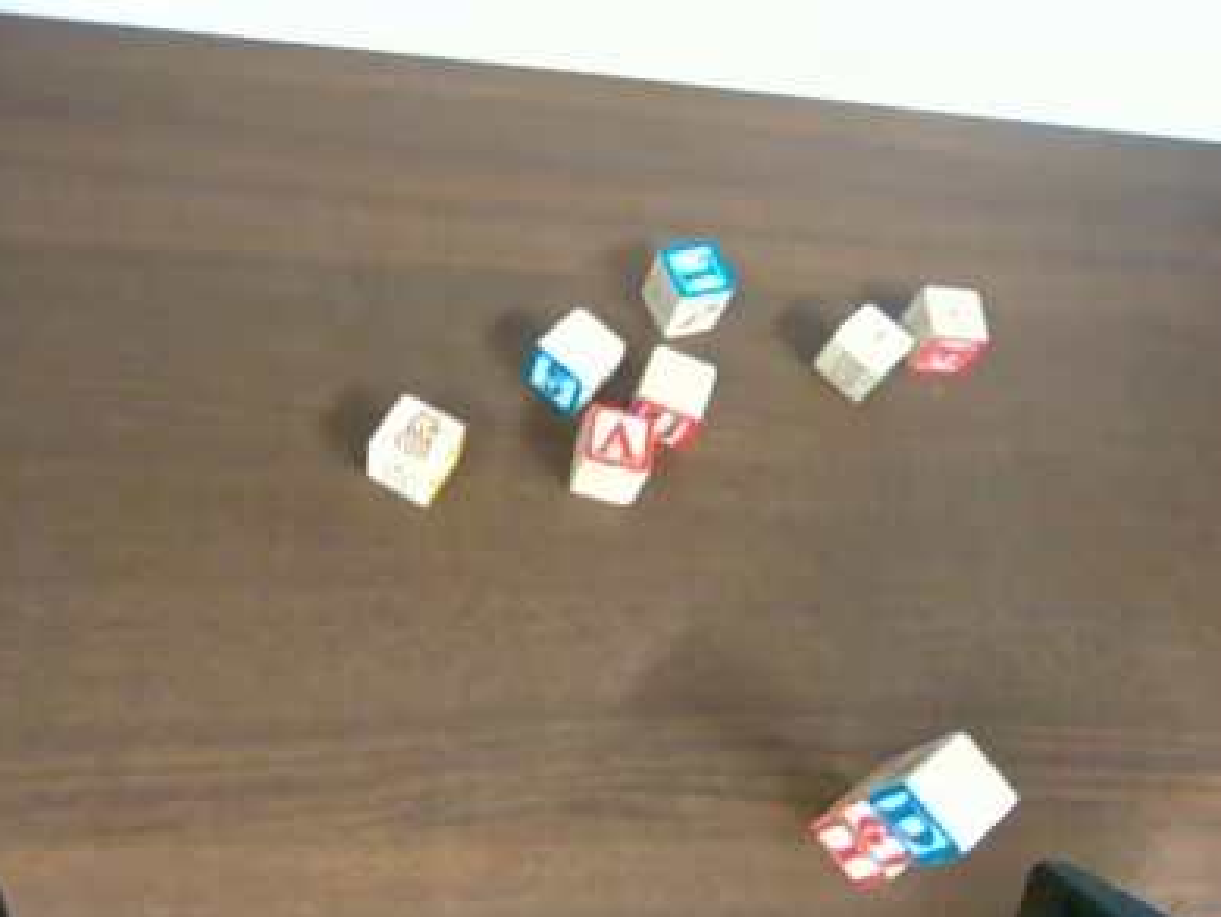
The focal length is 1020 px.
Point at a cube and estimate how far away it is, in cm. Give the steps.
Location: (690, 283)
Endpoints: (667, 245), (708, 327)
Size in the image = sqrt((708 - 667)**2 + (327 - 245)**2) = 92 px
Physical size ~ 4.4 cm
Distance = focal length * physical size / size in the image = 1020 * 4.4 / 92 = 48.8 cm
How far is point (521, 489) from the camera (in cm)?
46.3
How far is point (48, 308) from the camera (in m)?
0.459
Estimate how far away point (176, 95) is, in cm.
52.3
